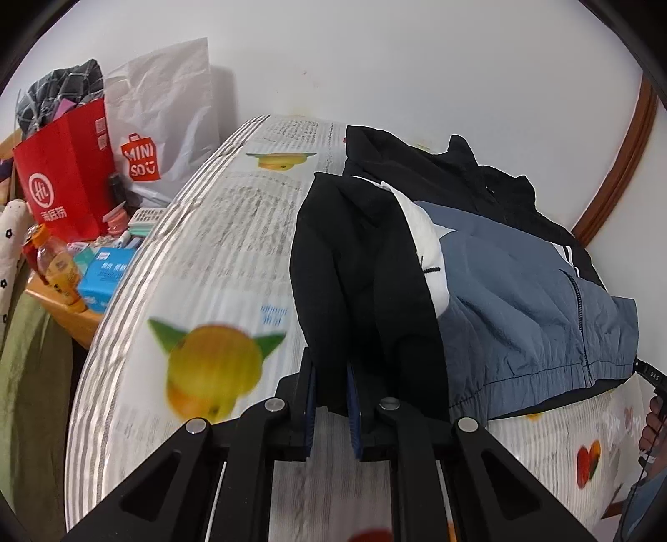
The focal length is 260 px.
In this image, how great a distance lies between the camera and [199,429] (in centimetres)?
6.1

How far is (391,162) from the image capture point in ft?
0.92

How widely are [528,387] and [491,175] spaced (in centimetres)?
41.4

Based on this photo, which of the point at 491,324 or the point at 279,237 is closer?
the point at 491,324

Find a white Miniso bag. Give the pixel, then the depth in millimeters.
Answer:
(162,129), 296 millimeters

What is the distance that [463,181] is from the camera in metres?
0.33

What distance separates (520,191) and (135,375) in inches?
23.37

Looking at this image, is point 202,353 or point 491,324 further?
point 491,324

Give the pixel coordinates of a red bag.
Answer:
(66, 184)

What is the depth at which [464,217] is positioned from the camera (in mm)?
254

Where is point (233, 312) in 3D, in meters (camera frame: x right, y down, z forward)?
(-0.061, 0.015, 0.153)

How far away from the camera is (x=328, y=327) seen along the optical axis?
0.10m

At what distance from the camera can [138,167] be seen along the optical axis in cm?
33.5

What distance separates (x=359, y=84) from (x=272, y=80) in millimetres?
160

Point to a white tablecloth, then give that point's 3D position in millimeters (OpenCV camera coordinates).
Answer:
(233, 259), at (-71, -22, 178)

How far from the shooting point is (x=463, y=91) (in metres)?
0.33

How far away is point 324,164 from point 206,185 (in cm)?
14.2

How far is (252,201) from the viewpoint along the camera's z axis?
0.22m

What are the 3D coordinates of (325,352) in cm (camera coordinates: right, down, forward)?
(-0.2, 2.5, 9.9)

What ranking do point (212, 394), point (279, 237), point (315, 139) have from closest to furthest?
point (212, 394), point (279, 237), point (315, 139)

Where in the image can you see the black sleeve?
(354, 259)
